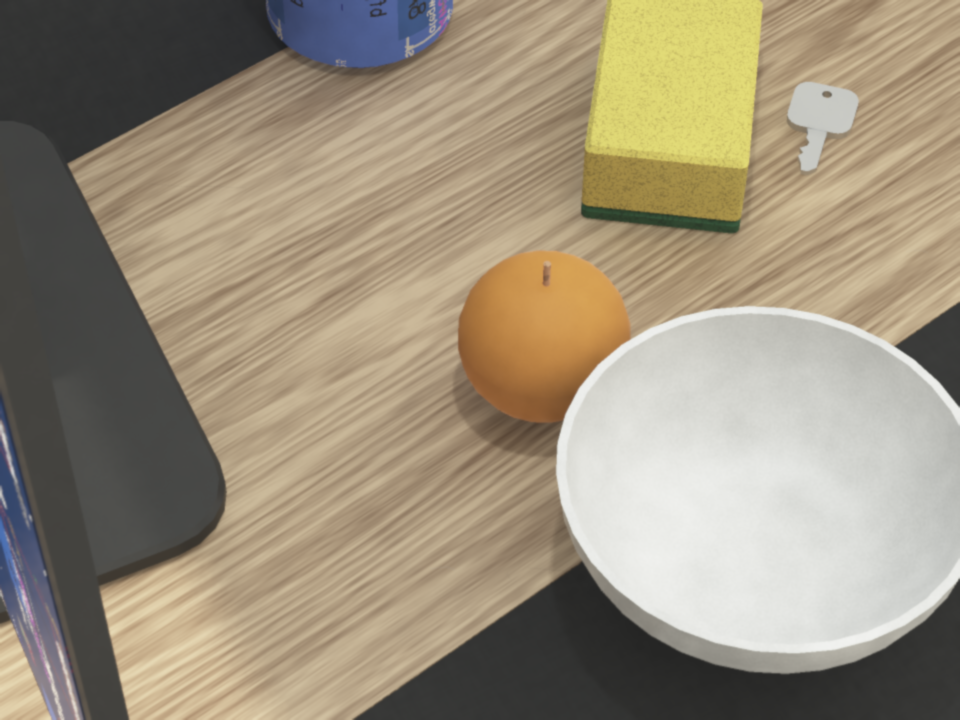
Q: Which is farther from the spot the photo was taken from, the surface at [715, 316] or the key @ [820, 118]?
A: The key @ [820, 118].
Q: Which is farther from the spot the photo was taken from, the sponge @ [672, 113] or the surface at [519, 703]?
A: The sponge @ [672, 113].
Q: How far is the surface at [901, 608] from where the picture was taken? No need to be exact. Say it as you would aloud.
A: Seventy-two centimetres.
Q: Please estimate how far the key @ [820, 118] lies from the bowl @ [765, 488]. No need to be exact. Say it as you would aloud.
A: Eighteen centimetres.
Q: Camera-to-bowl @ [765, 488] range? No need to be exact. Say it as you would aloud.
A: Seventy-six centimetres.
Q: How far does the camera sit from the surface at [852, 566]? No need to be exact. Say it as you would aloud.
A: Seventy-four centimetres.
Q: What's the camera's distance to the surface at [819, 673]? No need to be exact. Say it as you would aloud.
A: Seventy-two centimetres.
Q: Length of the straight line joining the surface at [819, 673] and the sponge @ [672, 113]? No need to be exact. Say it as you would aloud.
A: Twenty-three centimetres.
